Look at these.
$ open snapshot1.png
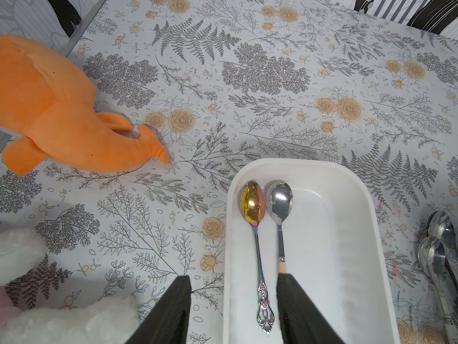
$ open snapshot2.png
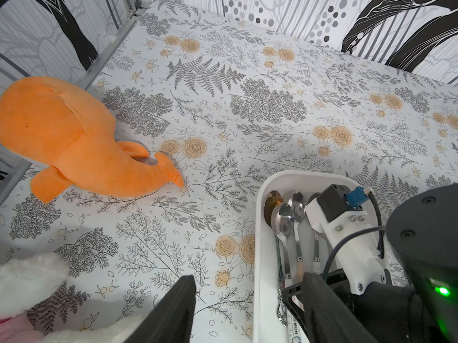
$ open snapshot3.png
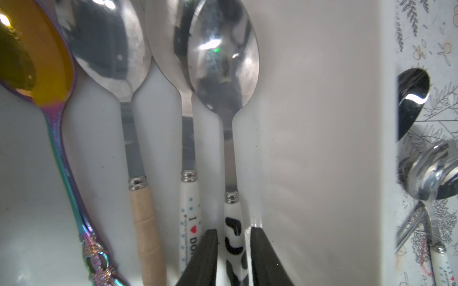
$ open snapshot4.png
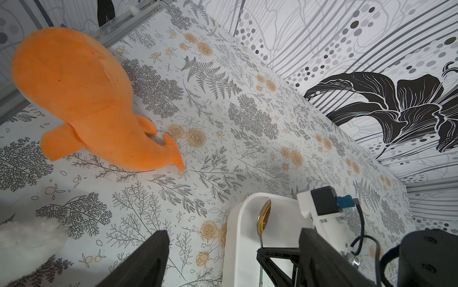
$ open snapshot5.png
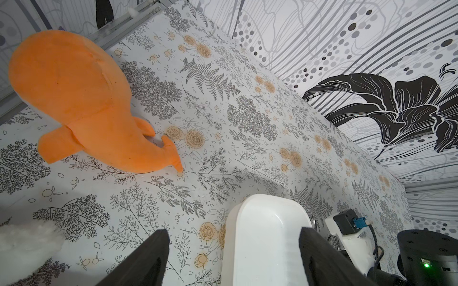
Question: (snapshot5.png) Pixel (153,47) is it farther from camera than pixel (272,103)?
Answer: Nope.

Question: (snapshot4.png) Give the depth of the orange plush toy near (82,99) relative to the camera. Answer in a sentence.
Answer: The distance from the camera to the orange plush toy near (82,99) is 0.188 meters.

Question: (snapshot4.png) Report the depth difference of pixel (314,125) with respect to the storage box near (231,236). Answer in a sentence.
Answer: Seen from the camera, pixel (314,125) lies further off than the storage box near (231,236) by about 0.277 meters.

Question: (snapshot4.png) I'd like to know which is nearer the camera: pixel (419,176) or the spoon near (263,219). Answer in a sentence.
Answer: For pixel (419,176) versus the spoon near (263,219), closer to the camera is the spoon near (263,219).

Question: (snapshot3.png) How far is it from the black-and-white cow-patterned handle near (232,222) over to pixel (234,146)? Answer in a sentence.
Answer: The actual distance between the black-and-white cow-patterned handle near (232,222) and pixel (234,146) is close to 0.041 meters.

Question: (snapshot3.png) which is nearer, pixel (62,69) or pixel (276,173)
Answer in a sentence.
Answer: Of pixel (62,69) and pixel (276,173), nearest the camera position is pixel (62,69).

